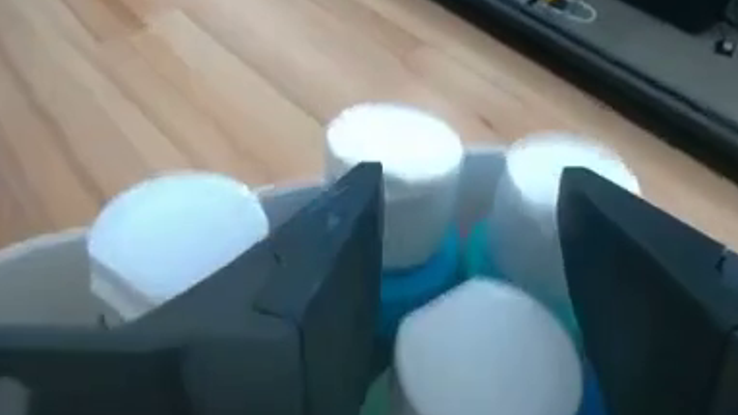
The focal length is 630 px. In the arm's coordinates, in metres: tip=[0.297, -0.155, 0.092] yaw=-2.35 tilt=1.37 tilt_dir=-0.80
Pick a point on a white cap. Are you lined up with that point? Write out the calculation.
White cap: pixel (476, 352)
Spot straight below the gripper: (472, 282)
Error right in the picture ≈ -0.004 m
Error up in the picture ≈ -0.026 m
Picture right, in the arm's axes = (cos(yaw), sin(yaw)) = (cos(-2.35), sin(-2.35)) = (-0.703, -0.711)
Picture up, in the arm's axes = (-sin(yaw), cos(yaw)) = (0.711, -0.703)
Move = error right · picture right + error up · picture up = -0.004 · (-0.703, -0.711) + (-0.026) · (0.711, -0.703) = (-0.016, 0.021) m
Target = tip + move = (0.297, -0.155) + (-0.016, 0.021) = (0.281, -0.134) m
Length of the move = √((-0.016)² + 0.021²) = 0.026 m
Lined up (within 0.02 m)? 0.026 ≥ 0.02, so no
